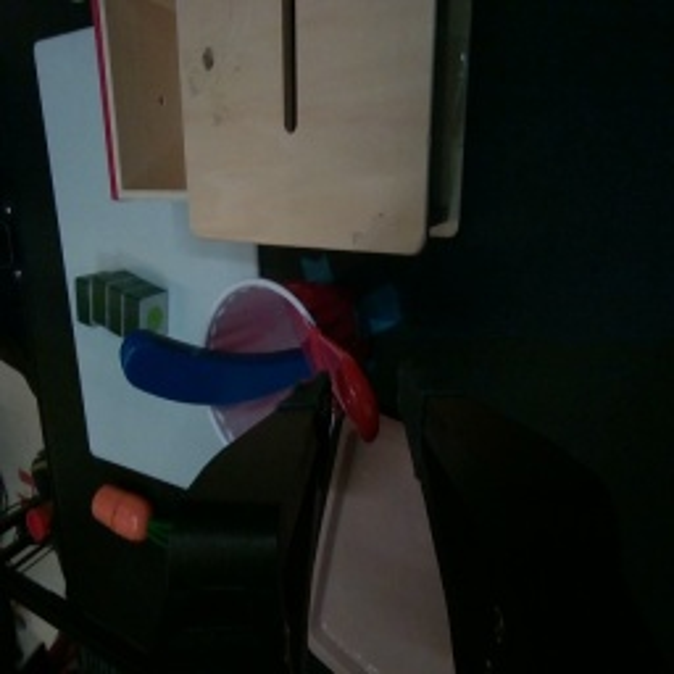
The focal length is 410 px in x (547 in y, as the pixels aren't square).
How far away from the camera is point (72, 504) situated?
581 millimetres

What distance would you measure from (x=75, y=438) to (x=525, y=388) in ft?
1.820

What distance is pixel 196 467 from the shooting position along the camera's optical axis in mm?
459

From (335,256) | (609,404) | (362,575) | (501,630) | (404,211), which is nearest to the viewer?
(501,630)

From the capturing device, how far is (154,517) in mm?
491

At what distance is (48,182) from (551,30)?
518mm

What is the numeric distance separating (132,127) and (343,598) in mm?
362

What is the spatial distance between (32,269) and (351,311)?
452 mm

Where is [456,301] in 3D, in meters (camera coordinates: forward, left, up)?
(0.309, -0.088, 0.021)

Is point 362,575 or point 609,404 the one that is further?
point 362,575

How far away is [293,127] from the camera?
0.218m

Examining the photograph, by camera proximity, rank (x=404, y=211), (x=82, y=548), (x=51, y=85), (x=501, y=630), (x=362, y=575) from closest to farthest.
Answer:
1. (x=501, y=630)
2. (x=404, y=211)
3. (x=362, y=575)
4. (x=51, y=85)
5. (x=82, y=548)

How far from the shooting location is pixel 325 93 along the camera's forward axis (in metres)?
0.207

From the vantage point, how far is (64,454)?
565mm

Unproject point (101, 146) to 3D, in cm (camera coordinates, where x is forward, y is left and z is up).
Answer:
(42.7, 25.0, 15.1)

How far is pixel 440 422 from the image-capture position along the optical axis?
10.1 centimetres

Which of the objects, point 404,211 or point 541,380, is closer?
point 404,211

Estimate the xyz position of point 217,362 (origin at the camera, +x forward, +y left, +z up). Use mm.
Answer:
(261, 78, -11)

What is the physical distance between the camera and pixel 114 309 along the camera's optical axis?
40.3 centimetres

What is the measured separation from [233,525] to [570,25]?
0.294 metres

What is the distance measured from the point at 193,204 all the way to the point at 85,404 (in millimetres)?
379

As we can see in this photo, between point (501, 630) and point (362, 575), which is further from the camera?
point (362, 575)

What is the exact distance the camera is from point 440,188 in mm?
285
